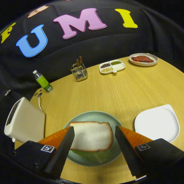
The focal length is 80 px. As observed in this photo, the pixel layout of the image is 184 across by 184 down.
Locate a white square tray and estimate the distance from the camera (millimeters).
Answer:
(157, 123), 165 millimeters

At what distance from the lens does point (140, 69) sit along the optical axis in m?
0.380

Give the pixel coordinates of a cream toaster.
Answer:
(25,122)

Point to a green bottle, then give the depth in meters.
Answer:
[43,81], 0.520 meters

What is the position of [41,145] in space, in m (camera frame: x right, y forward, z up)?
(-0.061, 0.065, -0.072)

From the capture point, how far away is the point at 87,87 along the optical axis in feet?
1.402

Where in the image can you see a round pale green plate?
(93, 115)

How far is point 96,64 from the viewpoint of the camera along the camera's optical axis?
26.01 inches

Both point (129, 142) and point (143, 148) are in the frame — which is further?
point (129, 142)

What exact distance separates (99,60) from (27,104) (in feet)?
1.994

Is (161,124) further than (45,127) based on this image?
No

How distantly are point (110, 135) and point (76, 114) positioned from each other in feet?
0.574

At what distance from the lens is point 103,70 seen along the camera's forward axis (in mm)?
471

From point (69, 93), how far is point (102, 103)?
0.213 m

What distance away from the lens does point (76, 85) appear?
1.611 ft

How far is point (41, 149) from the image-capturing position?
58 millimetres

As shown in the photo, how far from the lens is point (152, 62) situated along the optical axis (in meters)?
0.340

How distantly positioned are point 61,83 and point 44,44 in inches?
16.40

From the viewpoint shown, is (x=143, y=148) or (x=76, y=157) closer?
(x=143, y=148)

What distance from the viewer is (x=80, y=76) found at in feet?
1.614

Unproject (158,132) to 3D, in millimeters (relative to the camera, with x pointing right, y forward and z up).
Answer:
(176, 143, -123)

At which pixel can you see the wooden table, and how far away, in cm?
(123, 92), 31.4 cm
